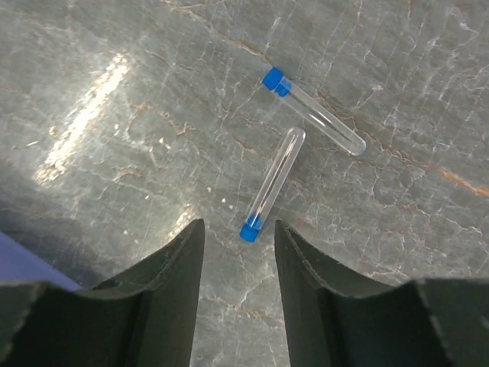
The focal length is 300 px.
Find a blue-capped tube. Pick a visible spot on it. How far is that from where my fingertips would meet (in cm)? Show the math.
Where the fingertips would meet: pixel (239, 226), depth ~ 14.9 cm
Blue-capped tube: pixel (289, 149), depth ~ 20.2 cm
Forward = object depth - fingertip depth = 20.2 - 14.9 = 5.3 cm
Right of the fingertips ~ 3.3 cm
Down from the fingertips ~ -4.4 cm
Distance = sqrt(forward**2 + right**2 + down**2) = sqrt(5.3**2 + 3.3**2 + (-4.4)**2) = 7.6 cm
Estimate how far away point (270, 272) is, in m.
0.24
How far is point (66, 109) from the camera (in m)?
0.20
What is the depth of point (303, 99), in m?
0.20
